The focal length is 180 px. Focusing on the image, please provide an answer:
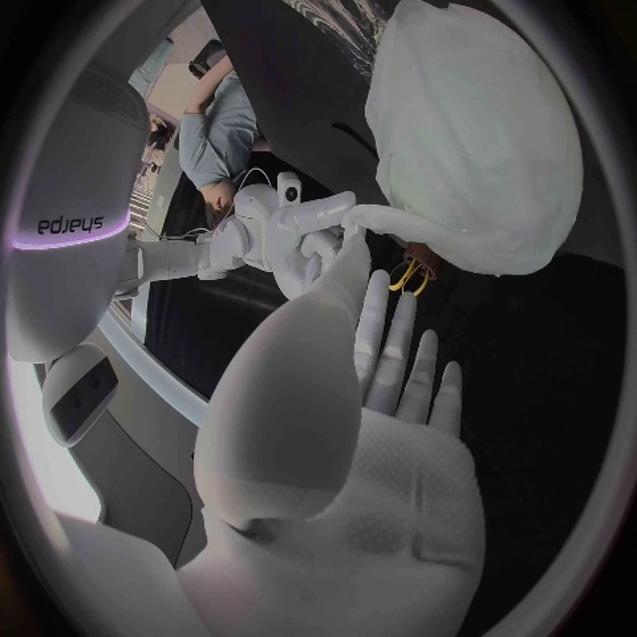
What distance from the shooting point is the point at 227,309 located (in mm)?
1167

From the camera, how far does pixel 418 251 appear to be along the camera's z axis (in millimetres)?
315

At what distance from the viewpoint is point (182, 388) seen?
124.6 centimetres

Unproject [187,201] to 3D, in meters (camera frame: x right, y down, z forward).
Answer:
(-0.990, -0.706, 1.018)

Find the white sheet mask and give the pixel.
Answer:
[481, 140]

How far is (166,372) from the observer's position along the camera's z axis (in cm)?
123.5

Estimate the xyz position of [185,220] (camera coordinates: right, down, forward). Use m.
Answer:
(-1.005, -0.585, 1.040)

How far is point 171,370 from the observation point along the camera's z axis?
125.9cm

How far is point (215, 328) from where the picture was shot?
1.191 meters

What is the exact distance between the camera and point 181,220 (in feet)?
3.411

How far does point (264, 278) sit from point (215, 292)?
38.6 cm

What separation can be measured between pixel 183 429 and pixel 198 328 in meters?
0.645

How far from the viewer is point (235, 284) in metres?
1.137
